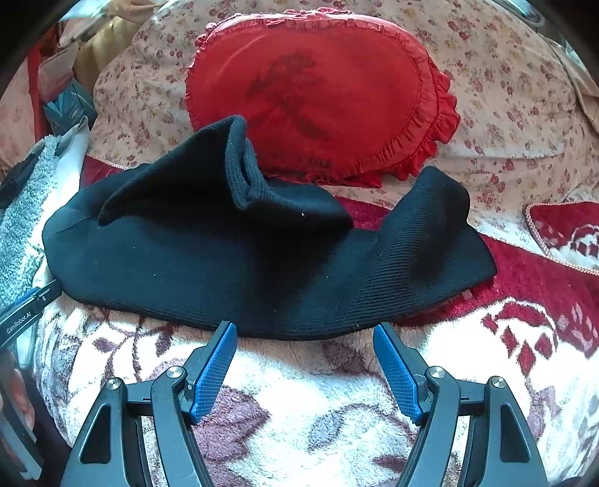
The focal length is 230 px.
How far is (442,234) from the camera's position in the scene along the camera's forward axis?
154 mm

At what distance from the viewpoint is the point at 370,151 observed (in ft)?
0.899

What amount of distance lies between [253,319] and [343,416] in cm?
8.3

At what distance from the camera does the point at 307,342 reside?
0.470ft

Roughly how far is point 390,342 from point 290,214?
91 millimetres

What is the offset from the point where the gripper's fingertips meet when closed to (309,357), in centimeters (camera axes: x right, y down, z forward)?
(0.4, 2.1, 0.8)

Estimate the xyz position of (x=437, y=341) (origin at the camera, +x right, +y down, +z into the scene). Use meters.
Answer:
(0.094, 0.052, 0.133)

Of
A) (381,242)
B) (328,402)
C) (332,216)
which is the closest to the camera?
(328,402)

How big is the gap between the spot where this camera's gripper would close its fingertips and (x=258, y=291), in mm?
46

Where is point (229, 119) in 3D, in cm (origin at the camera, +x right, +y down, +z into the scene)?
(-5.9, -12.2, 15.8)

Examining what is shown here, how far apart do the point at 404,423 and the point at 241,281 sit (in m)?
0.147

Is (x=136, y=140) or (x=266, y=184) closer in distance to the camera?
(x=266, y=184)

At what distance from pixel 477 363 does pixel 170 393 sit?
183 millimetres

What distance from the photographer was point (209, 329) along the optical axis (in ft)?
0.478

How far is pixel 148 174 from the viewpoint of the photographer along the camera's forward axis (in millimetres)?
197

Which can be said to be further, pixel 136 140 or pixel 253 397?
pixel 136 140

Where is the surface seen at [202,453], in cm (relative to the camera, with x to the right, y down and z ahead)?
(-6.1, 11.7, 9.8)

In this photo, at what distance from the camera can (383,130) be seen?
0.823 ft

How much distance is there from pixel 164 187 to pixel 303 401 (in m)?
0.238

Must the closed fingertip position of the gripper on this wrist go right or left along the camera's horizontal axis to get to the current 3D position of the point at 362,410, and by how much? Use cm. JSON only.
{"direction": "right", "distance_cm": 3.6}

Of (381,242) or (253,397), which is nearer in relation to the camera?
(253,397)

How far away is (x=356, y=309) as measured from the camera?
13.1 cm

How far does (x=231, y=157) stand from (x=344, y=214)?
0.105 meters

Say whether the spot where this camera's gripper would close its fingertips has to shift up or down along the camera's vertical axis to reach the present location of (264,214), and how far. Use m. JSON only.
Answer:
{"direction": "up", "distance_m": 0.065}

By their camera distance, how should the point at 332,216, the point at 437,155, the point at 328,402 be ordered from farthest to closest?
the point at 437,155 → the point at 332,216 → the point at 328,402

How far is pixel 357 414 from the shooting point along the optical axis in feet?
0.370

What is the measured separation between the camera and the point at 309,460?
0.325ft
